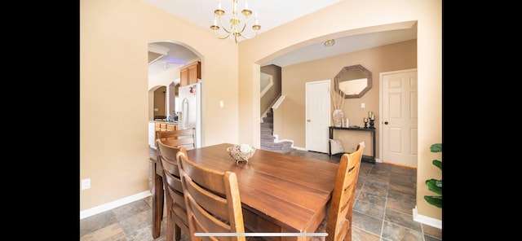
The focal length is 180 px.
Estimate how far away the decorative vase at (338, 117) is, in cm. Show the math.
Opposite edges: (338, 109), (338, 126)
Real size ≈ 38.8 cm
Size in pixels = 126 − 109 = 17 px
Depth = focal length × real size / size in pixels = 180 × 38.8 / 17 = 410.8 cm
